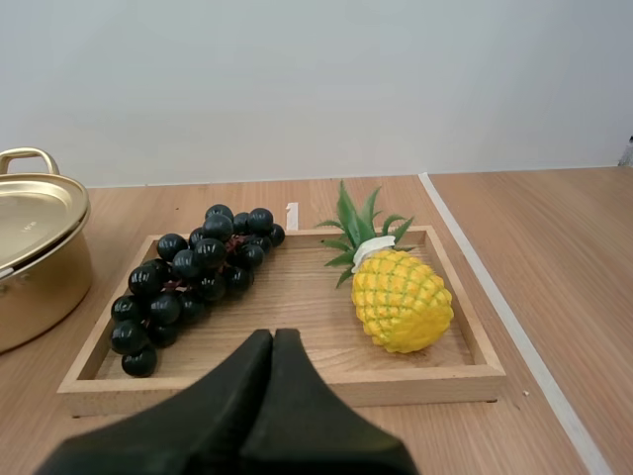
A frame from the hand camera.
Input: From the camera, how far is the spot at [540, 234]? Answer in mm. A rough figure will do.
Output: 384
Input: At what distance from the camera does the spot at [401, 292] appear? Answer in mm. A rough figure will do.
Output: 229
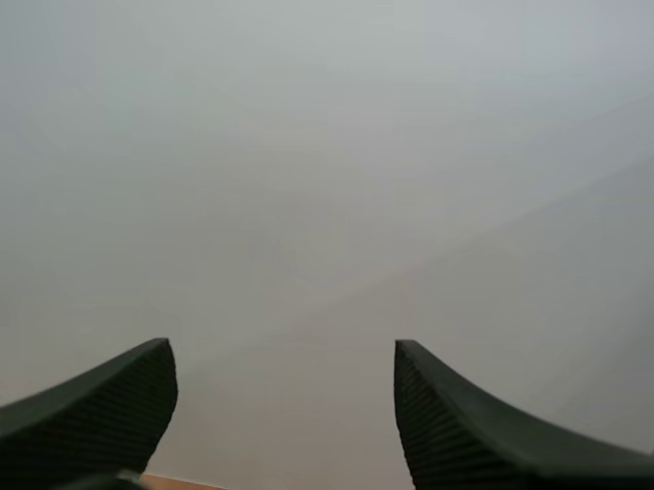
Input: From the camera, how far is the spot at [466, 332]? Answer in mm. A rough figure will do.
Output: 442
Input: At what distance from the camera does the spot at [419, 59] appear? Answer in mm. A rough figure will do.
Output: 340
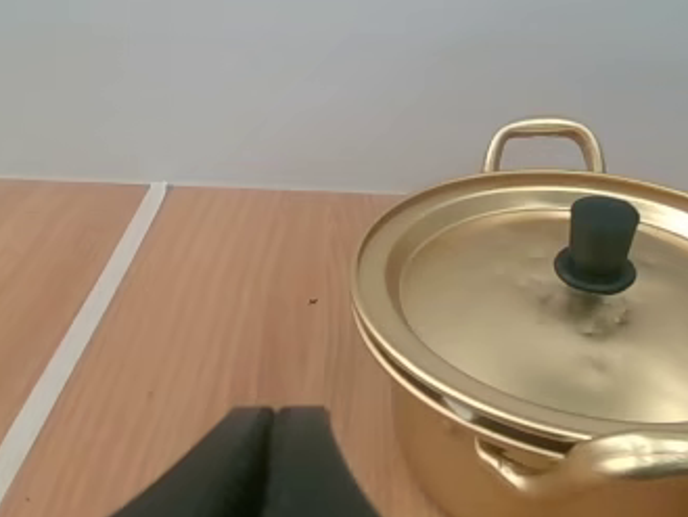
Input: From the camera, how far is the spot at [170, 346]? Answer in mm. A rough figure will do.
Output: 374
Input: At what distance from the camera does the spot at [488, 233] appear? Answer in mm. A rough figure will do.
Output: 324
